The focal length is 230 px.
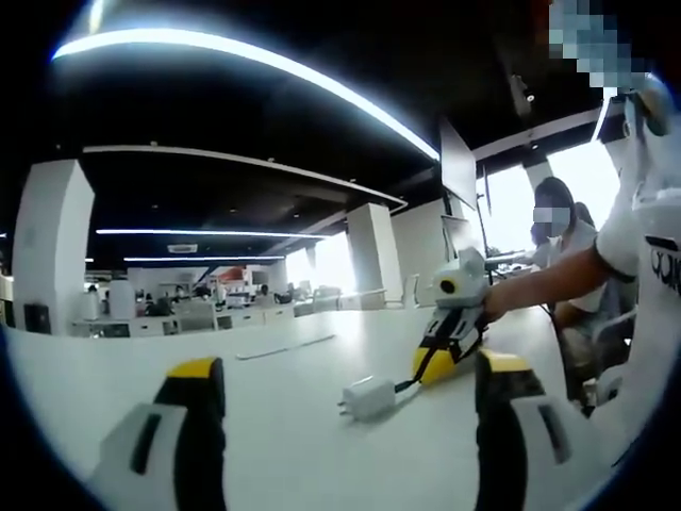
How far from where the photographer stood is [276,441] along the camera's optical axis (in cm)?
15.5

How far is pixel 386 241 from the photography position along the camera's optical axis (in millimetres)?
4841

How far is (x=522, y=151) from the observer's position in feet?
10.298

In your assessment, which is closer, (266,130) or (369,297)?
(266,130)

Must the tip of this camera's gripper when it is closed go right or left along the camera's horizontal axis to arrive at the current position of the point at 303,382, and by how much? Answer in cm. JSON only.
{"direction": "left", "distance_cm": 6.3}

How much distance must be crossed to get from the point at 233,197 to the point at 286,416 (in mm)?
4337

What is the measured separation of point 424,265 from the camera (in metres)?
5.291

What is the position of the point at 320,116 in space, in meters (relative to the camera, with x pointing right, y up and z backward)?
(-0.308, 1.754, -2.466)

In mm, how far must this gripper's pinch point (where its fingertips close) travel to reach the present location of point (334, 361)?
327

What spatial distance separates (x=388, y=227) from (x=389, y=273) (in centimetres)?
106.5

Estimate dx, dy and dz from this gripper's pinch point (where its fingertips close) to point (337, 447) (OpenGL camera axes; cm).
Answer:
(-0.4, -12.0, -2.0)

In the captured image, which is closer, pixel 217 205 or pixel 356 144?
pixel 356 144

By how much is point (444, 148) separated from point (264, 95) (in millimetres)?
2192

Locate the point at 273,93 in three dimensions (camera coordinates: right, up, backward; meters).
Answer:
(-0.790, 1.792, -1.935)

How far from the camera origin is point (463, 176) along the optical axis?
0.978 metres

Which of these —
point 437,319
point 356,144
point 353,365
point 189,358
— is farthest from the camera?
point 356,144

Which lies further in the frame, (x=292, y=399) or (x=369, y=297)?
(x=369, y=297)

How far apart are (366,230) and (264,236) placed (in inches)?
117.74

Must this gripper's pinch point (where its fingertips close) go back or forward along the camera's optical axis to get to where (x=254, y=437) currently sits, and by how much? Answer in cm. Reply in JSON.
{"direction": "forward", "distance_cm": 3.4}

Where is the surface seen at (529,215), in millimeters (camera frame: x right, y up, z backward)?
(3792, 799, -3412)

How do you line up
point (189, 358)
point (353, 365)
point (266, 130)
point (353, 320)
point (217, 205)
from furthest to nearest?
point (217, 205) > point (266, 130) > point (353, 320) > point (189, 358) > point (353, 365)

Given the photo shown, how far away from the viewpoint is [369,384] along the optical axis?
0.209 metres

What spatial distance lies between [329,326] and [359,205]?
4.526 meters

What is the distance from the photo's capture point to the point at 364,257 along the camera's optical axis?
15.857 feet

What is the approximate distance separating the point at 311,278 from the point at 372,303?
2667 millimetres

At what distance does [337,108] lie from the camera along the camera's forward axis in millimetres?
2365

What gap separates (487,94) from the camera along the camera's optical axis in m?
2.046
